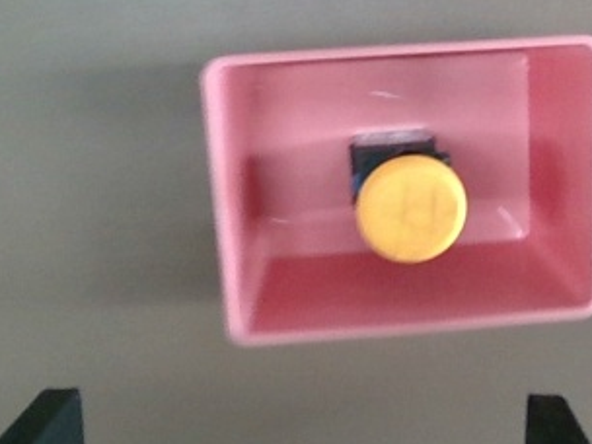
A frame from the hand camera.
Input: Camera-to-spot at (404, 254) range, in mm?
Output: 267 millimetres
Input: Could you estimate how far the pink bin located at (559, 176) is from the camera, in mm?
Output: 306 millimetres
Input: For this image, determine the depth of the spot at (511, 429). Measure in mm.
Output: 380 millimetres
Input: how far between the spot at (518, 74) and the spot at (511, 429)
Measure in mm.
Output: 177 millimetres
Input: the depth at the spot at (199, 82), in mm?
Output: 333 millimetres
